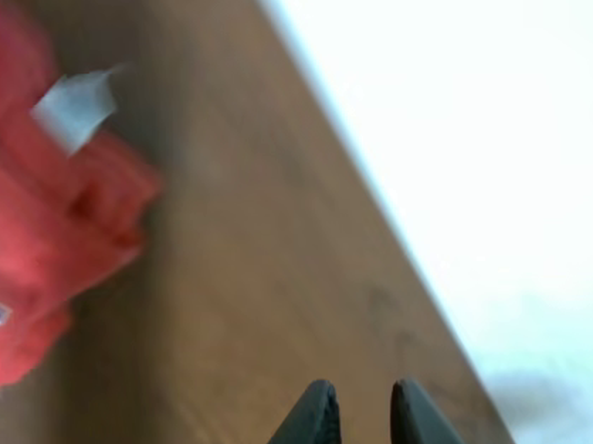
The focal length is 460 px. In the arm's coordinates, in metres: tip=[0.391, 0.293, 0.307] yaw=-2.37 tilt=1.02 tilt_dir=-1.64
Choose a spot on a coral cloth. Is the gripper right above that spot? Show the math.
Coral cloth: pixel (26, 210)
Where the gripper would land: (12, 340)
Error right in the picture ≈ -0.005 m (as if seen from straight overhead; perspective puts the point's pixel right of the landing spot)
Error up in the picture ≈ 0.069 m
Picture right, in the arm's axes = (cos(yaw), sin(yaw)) = (cos(-2.37), sin(-2.37)) = (-0.717, -0.697)
Picture up, in the arm's axes = (-sin(yaw), cos(yaw)) = (0.697, -0.717)
Move = error right × picture right + error up × picture up = -0.005 × (-0.717, -0.697) + 0.069 × (0.697, -0.717) = (0.052, -0.046) m
Target = tip + move = (0.391, 0.293) + (0.052, -0.046) = (0.443, 0.247) m
Distance to move = √(0.052² + (-0.046)²) = 0.069 m
Lined up (within 0.02 m)? 0.069 ≥ 0.02, so no
